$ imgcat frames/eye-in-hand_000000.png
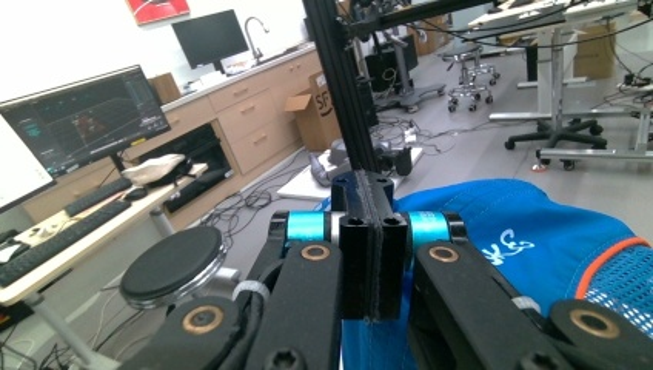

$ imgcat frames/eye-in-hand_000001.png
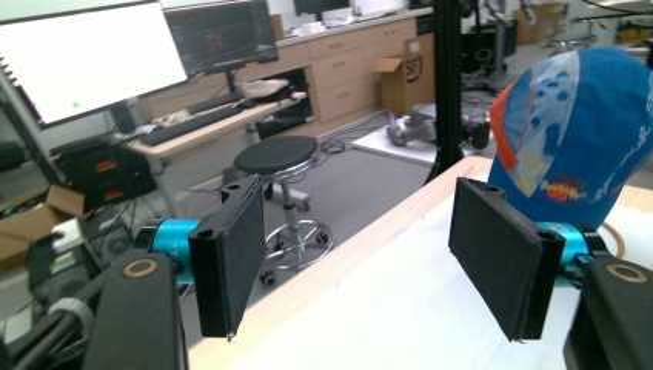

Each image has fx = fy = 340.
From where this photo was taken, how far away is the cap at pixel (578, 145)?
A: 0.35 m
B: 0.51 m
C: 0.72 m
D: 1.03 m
A
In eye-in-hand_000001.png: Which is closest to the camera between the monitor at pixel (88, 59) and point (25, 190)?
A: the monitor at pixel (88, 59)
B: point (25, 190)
A
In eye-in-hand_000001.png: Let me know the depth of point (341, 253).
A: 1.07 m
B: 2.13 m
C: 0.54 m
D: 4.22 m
C
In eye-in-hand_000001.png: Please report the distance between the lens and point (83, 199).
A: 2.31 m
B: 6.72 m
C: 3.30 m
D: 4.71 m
A
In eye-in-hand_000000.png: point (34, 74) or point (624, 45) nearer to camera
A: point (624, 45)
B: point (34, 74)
B
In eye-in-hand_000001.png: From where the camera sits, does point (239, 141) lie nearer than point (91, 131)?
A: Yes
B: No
A
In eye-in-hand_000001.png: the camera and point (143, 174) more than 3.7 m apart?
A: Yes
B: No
B
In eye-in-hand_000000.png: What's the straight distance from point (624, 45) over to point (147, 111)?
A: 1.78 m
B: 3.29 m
B
